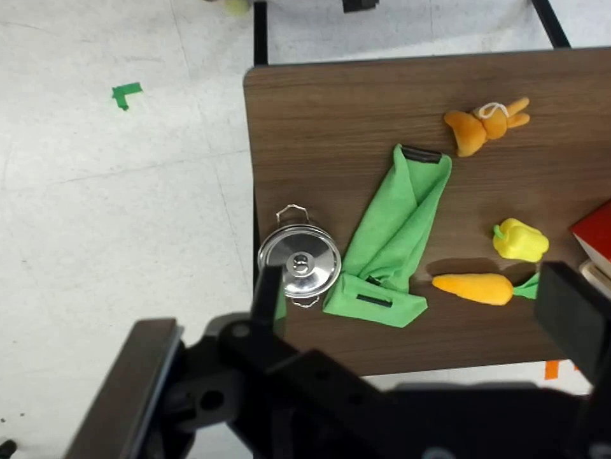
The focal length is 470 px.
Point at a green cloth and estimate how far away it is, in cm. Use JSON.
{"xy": [395, 236], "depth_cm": 59.6}
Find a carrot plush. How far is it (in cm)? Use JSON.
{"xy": [477, 289], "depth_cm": 63.1}
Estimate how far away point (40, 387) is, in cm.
162.3
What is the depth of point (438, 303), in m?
0.653
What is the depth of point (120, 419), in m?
0.085
